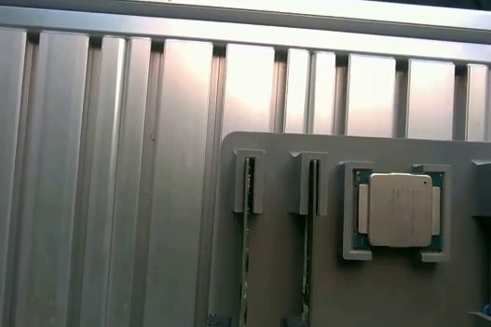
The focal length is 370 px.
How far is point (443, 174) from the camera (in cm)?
21.8
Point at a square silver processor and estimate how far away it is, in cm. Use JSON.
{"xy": [401, 197], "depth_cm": 21.4}
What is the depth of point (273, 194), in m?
0.226
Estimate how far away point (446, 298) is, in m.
0.227
